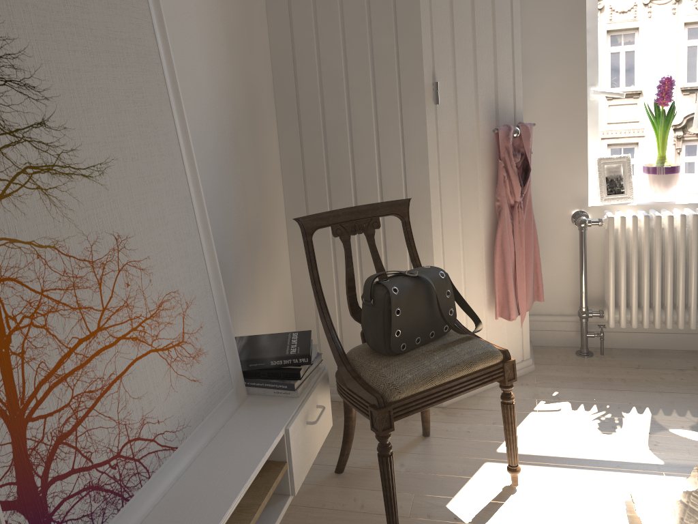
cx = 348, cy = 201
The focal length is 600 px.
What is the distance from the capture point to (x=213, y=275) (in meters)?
1.65

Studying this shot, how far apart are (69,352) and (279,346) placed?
0.77m

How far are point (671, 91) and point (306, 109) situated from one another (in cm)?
168

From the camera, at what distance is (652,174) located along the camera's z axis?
2.77m

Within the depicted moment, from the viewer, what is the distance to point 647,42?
9.41 feet

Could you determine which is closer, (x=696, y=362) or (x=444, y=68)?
(x=444, y=68)

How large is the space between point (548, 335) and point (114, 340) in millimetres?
2290

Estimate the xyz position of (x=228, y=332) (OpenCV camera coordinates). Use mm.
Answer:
(-338, 366, 1678)

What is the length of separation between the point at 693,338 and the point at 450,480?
1.53 m

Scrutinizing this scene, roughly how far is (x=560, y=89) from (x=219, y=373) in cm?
201

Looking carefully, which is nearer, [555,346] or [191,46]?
[191,46]

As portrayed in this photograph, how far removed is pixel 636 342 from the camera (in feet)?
9.38

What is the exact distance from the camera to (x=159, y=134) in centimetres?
150

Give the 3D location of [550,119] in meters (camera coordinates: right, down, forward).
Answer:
(0.94, -0.38, 2.80)

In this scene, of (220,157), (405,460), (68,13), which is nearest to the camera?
(68,13)

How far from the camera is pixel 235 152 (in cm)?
207

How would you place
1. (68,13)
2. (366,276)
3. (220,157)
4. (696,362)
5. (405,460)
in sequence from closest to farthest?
(68,13) < (220,157) < (405,460) < (366,276) < (696,362)

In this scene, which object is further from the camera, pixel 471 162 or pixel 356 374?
pixel 471 162

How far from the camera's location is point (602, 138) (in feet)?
9.81

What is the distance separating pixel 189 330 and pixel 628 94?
2.41m

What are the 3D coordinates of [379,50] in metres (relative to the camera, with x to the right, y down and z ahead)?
(0.12, -0.57, 2.30)

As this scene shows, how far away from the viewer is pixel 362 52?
2.31 m

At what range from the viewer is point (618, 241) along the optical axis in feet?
8.87
